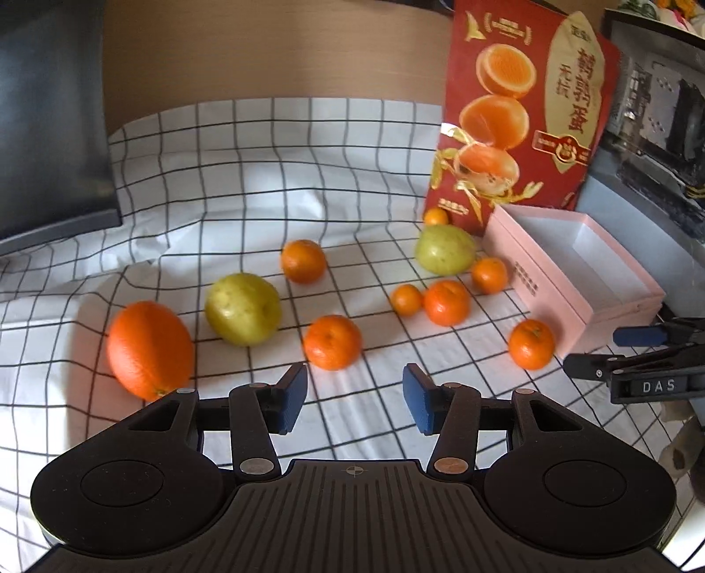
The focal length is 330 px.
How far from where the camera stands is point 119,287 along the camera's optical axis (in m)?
0.270

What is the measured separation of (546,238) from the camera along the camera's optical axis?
1.402 feet

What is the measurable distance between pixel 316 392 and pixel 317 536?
8.22 inches

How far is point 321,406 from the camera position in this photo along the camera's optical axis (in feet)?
0.779

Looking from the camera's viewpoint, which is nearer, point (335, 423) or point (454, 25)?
point (335, 423)

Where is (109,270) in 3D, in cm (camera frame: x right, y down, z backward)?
(-25.8, -2.2, -28.1)

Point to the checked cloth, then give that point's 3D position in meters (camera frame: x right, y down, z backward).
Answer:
(221,176), at (-0.147, -0.128, -0.333)

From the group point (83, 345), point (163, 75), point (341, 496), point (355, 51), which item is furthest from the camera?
point (355, 51)

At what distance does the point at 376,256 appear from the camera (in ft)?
1.261

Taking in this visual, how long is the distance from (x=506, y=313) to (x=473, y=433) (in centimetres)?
29.4

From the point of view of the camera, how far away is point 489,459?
208 millimetres

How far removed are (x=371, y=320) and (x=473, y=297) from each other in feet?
0.398

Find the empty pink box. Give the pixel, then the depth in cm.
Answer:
(585,303), 25.1 cm

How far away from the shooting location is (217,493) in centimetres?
4.9

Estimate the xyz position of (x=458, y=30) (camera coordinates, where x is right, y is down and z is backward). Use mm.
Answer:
(124, -305, -281)

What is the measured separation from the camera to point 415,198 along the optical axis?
44.1 centimetres

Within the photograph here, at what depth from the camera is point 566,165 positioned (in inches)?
14.30

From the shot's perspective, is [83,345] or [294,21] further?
[294,21]

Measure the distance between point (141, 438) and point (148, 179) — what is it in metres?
0.347
